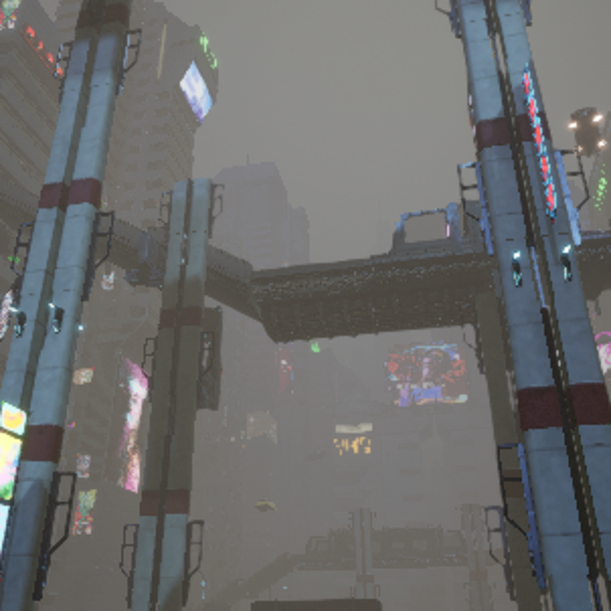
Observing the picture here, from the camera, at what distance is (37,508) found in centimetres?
1837

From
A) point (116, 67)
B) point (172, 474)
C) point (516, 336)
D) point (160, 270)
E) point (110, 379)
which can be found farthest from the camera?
point (110, 379)

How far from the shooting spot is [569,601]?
1455 centimetres

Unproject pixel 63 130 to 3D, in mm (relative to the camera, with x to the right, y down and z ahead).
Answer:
(-9152, -6642, 24744)

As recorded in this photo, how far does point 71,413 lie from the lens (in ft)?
216

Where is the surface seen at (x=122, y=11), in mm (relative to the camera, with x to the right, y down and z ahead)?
(-7608, -12275, 27118)

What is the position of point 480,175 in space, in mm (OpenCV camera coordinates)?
(5514, -4096, 20211)

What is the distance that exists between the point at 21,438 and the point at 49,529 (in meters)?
3.06

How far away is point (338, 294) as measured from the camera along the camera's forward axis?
33845 mm

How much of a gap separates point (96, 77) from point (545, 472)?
2157 cm

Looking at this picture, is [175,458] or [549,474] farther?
[175,458]

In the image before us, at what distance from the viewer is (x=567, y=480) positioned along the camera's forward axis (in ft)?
51.2

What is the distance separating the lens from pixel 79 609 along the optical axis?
62.2m

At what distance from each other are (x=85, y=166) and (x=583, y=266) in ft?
75.7

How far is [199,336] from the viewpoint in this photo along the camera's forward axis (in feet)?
106

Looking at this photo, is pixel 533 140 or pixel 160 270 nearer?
pixel 533 140

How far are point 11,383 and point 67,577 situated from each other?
5167cm

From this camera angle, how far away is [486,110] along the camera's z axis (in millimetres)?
20853

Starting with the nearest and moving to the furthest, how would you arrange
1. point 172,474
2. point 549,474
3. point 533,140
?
point 549,474 < point 533,140 < point 172,474

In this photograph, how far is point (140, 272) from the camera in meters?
35.6

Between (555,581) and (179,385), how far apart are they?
20.3 meters

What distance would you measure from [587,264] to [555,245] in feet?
46.9

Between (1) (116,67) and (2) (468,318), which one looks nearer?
(1) (116,67)
